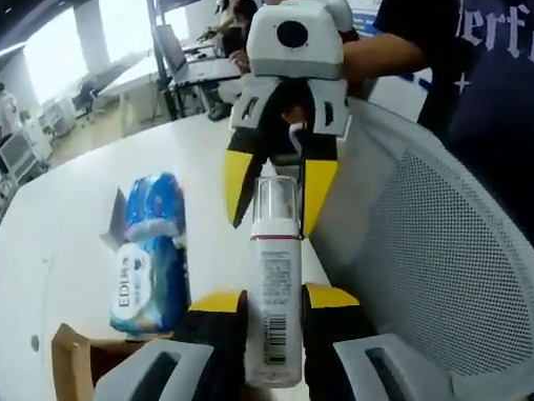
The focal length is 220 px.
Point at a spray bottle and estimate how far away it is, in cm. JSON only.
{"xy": [273, 364], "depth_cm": 8.1}
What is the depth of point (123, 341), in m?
0.156
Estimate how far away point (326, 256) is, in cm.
33.4
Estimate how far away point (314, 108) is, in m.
0.156
